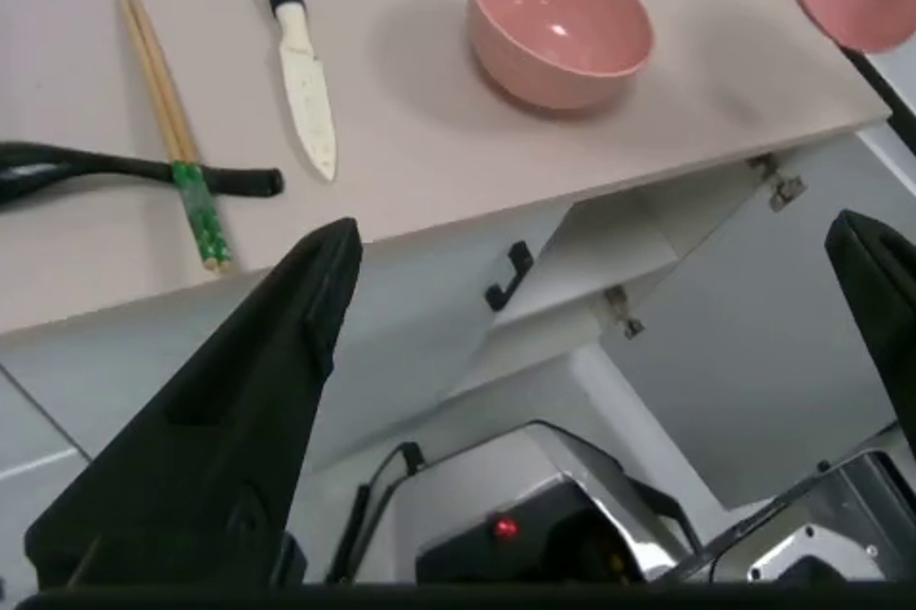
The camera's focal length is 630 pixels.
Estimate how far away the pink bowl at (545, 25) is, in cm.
47.9
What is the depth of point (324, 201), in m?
0.39
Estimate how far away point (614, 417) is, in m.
1.25
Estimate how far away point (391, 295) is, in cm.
48.3
